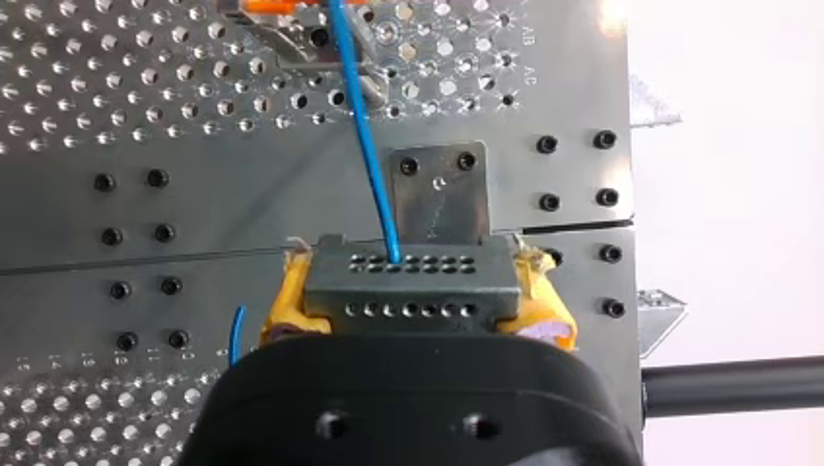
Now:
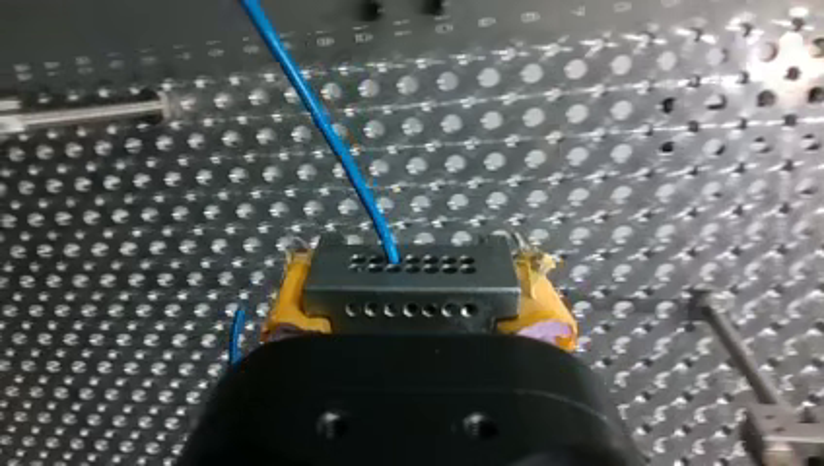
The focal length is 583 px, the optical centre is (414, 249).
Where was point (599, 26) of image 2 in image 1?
hidden
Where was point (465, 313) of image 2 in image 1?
moved
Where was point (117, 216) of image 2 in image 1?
out of view
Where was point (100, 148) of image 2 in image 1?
out of view
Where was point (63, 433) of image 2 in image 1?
out of view
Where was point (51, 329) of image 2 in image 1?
out of view
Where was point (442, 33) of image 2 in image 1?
[184, 359]
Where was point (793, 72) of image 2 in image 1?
hidden
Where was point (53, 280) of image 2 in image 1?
out of view
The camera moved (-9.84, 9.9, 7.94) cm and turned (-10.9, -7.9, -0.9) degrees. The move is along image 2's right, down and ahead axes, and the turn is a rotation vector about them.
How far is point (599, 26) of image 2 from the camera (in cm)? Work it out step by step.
Match in image 1: hidden, so can't triangulate
Depth ≈ 26.8 cm
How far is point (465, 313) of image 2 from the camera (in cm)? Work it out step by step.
Match in image 1: it moved, so can't triangulate
Depth ≈ 11.8 cm
